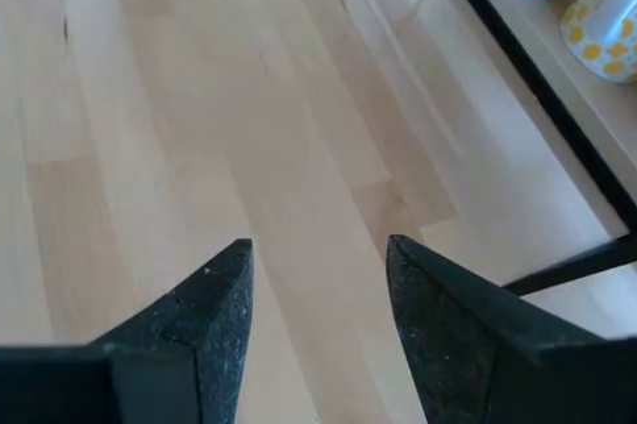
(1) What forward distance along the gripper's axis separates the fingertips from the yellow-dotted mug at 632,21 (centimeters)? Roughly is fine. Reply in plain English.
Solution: The forward offset of the yellow-dotted mug at 632,21 from the gripper's fingertips along the gripper's pointing direction is 16 centimeters.
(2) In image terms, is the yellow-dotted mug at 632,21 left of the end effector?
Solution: no
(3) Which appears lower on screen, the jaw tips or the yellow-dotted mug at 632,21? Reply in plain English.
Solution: In the image, the jaw tips appear lower than the yellow-dotted mug at 632,21.
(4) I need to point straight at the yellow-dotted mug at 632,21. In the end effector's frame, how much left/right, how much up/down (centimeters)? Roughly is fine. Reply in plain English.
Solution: The alignment correction needed for the yellow-dotted mug at 632,21 in the gripper's frame is 19 centimeters to the right and 6 centimeters up.
